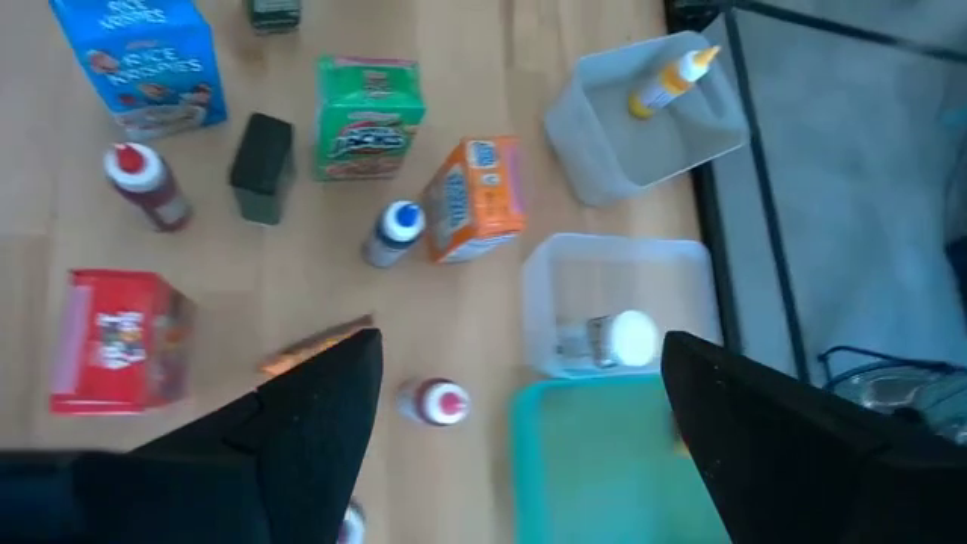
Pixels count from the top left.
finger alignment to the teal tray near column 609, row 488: right 113 millimetres / down 311 millimetres
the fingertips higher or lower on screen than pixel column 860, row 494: higher
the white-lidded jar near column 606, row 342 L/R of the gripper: right
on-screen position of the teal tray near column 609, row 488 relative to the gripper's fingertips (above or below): below
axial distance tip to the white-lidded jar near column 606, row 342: 248 millimetres
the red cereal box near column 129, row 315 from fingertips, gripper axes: left 196 millimetres / down 57 millimetres / forward 135 millimetres
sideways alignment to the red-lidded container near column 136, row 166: left 220 millimetres
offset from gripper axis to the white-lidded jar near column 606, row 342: right 88 millimetres / down 135 millimetres
